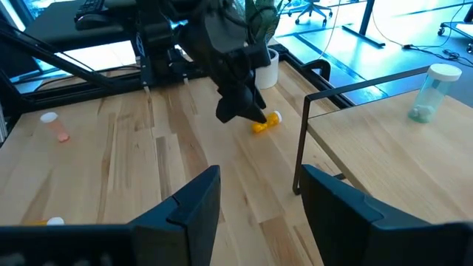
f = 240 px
To aim the arm at the white cap near (x=444, y=72), jog it 19.2 centimeters right and 2.9 centimeters up.
From the viewpoint of this photo, the white cap near (x=444, y=72) is 23.7 centimeters away.
